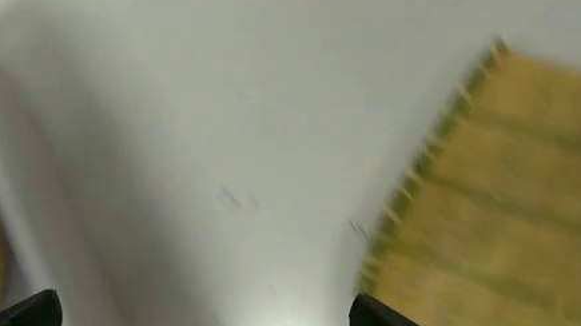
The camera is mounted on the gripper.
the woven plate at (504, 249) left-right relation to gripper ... Right
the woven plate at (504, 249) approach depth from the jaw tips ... 11.8 centimeters
